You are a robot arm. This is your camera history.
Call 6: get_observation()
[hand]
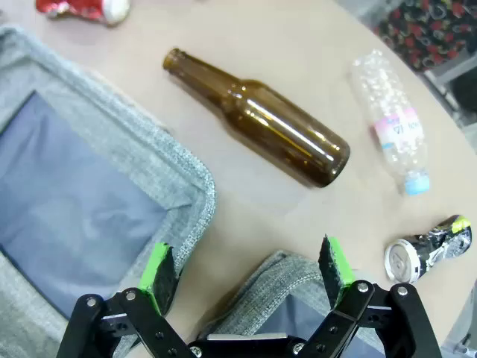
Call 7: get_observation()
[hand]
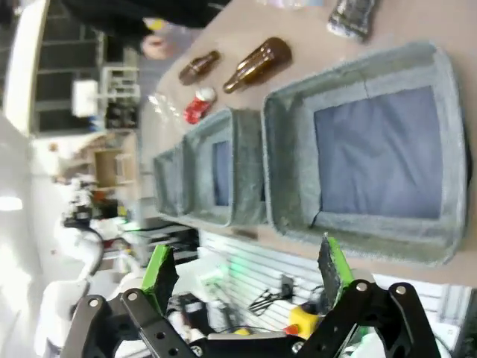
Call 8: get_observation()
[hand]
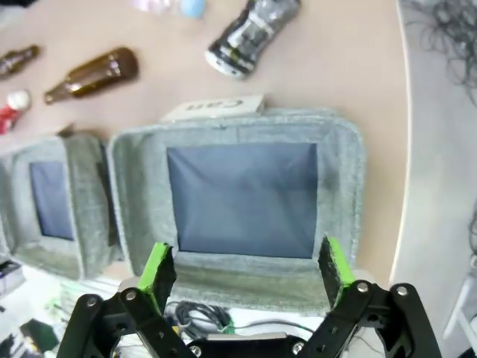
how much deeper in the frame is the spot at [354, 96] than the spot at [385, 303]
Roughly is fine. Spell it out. Twenty-one centimetres
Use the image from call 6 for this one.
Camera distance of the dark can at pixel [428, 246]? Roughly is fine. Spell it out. Twenty-five centimetres
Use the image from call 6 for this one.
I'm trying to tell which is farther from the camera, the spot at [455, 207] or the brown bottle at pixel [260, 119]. The spot at [455, 207]
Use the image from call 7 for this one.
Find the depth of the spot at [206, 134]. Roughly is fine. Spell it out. Sixty-nine centimetres
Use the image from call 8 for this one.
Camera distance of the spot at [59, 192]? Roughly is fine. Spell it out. Forty-five centimetres
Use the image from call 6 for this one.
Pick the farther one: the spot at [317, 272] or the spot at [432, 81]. The spot at [432, 81]
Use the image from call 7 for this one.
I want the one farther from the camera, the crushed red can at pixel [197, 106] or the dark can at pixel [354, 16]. The crushed red can
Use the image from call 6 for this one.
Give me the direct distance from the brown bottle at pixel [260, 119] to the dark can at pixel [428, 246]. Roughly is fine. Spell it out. Twenty-three centimetres
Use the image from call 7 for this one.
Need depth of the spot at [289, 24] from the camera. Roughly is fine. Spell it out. Forty-four centimetres
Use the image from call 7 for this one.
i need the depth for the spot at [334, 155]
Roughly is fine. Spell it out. Forty centimetres
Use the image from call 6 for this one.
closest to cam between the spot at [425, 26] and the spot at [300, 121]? The spot at [300, 121]
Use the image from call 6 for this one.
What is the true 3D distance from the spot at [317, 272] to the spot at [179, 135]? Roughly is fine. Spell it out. Eighteen centimetres
